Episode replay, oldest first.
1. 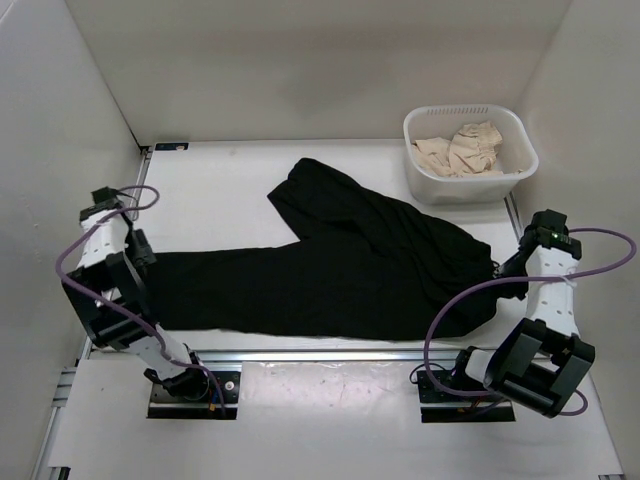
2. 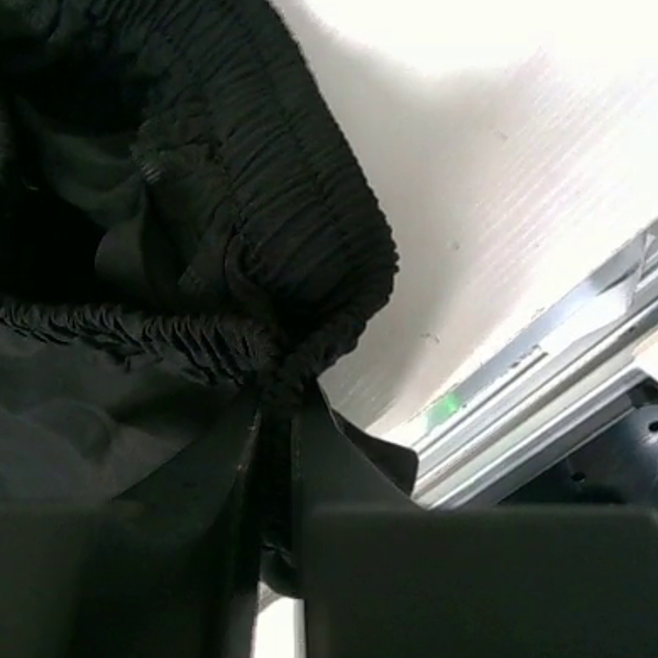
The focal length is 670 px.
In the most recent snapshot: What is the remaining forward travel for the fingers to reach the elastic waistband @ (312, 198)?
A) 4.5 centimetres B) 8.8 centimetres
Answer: A
